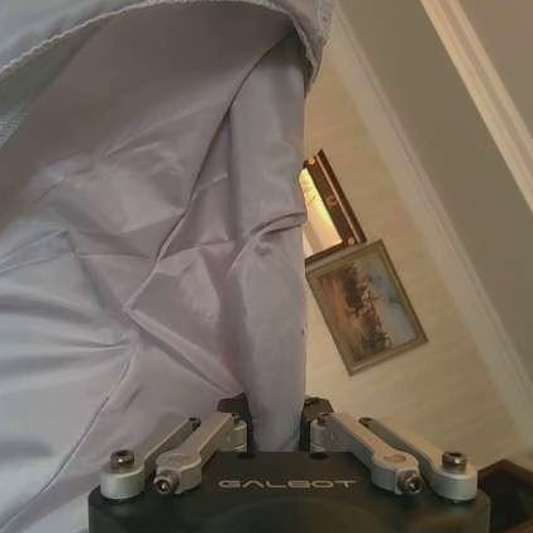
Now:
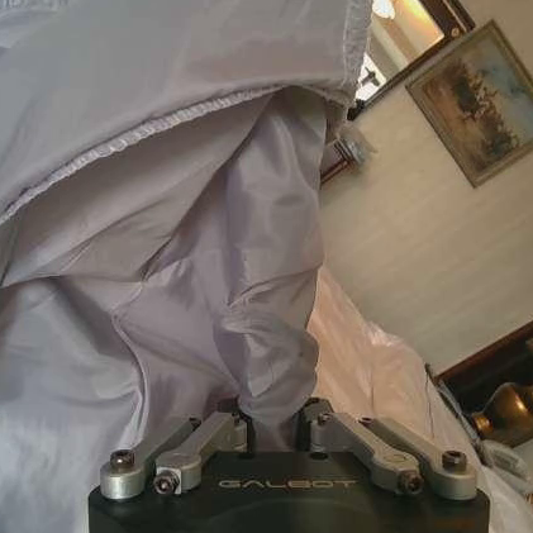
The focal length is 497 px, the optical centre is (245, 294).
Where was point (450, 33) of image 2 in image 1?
[347, 240]
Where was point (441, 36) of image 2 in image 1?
[340, 240]
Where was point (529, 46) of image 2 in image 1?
[407, 268]
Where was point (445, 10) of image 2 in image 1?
[345, 222]
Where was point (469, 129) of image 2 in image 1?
[351, 323]
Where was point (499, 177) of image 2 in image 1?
[372, 371]
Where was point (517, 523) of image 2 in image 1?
out of view
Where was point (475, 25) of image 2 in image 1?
[367, 240]
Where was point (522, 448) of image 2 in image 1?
out of view
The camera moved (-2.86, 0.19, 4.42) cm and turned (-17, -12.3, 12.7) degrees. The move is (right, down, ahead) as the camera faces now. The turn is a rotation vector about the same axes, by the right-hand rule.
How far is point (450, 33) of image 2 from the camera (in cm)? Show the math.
In image 1: (347, 240)
Lens distortion: small
Corrected for the turn = (347, 240) rotated by (17, 12.3, -12.7) degrees = (445, 33)
Parallax in x = 445 - 450 = -5 px, too small to triangulate
Estimated depth ≈ 306.9 cm
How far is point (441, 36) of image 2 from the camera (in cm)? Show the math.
In image 1: (340, 240)
Lens distortion: small
Corrected for the turn = (340, 240) rotated by (17, 12.3, -12.7) degrees = (437, 35)
Parallax in x = 437 - 441 = -4 px, too small to triangulate
Estimated depth ≈ 308.8 cm
